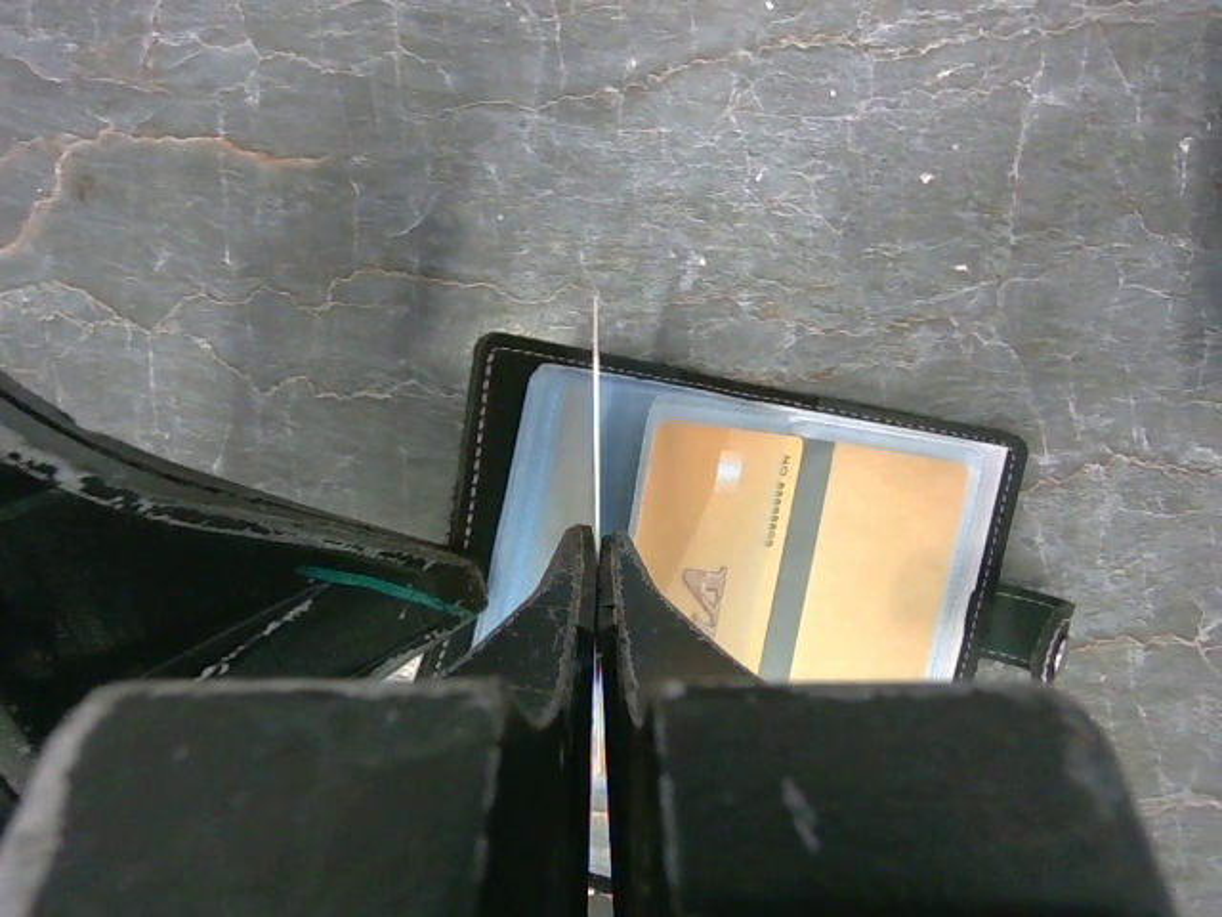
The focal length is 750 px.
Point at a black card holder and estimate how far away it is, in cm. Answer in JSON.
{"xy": [1016, 625], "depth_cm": 20.3}
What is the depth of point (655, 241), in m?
0.208
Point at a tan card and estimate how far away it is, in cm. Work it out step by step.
Pixel: (711, 526)
Opposite edges: (634, 525), (780, 554)
Span in pixels = sqrt((780 - 634)**2 + (554 - 525)**2) = 149 px
Physical span ~ 4.1 cm
Distance = focal length * physical span / span in pixels = 750 * 4.1 / 149 = 20.6 cm
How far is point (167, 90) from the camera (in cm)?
21.6
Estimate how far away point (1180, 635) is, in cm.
20.5
